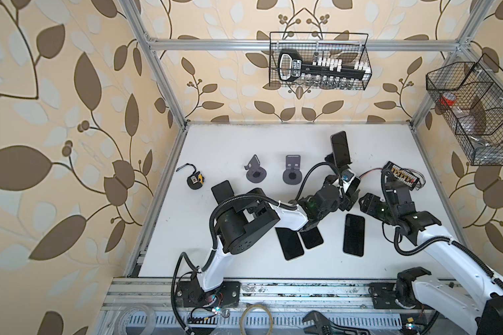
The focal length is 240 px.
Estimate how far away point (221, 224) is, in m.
0.540
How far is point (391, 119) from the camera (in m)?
1.253
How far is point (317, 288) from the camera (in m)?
0.774
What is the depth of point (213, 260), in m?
0.573
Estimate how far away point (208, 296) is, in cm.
64.7
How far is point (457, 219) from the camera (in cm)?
96.3
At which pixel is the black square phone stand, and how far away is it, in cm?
(223, 191), 88.1 cm
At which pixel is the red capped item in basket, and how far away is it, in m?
(450, 99), 0.894 m
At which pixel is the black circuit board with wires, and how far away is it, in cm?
(412, 176), 101.2 cm
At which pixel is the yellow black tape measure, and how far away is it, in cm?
(198, 179), 98.8 cm
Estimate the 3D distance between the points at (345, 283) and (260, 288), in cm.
27.2
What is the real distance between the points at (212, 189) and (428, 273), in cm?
70.5
